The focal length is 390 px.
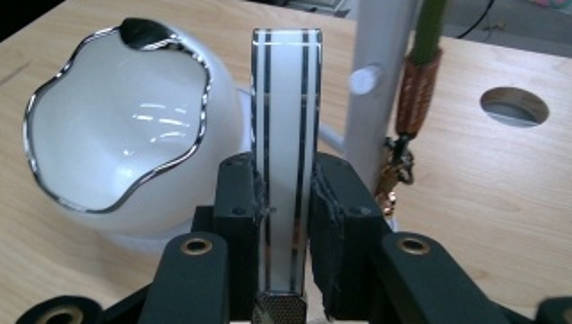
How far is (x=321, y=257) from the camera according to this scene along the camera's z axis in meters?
0.088

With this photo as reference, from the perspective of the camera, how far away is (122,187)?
272 millimetres

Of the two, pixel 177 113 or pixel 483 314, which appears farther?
pixel 177 113

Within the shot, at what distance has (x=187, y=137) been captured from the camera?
27.0cm

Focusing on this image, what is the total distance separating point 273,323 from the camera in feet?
0.346

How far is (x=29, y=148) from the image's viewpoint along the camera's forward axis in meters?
0.219

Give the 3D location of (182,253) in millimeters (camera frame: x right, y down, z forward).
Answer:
(-18, 16, 67)

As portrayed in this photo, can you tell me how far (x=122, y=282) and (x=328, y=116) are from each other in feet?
0.677

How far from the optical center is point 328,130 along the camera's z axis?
1.046 ft

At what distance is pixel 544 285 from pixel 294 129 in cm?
22.1

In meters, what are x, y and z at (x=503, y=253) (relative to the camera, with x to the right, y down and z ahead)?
(0.133, 0.057, 0.249)

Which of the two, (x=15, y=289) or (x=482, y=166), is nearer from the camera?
(x=15, y=289)

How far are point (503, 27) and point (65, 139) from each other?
164.3cm

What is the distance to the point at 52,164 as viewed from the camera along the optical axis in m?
0.233

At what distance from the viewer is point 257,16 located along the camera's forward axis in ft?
1.470

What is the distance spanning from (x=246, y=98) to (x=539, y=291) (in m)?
0.242

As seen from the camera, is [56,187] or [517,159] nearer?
[56,187]
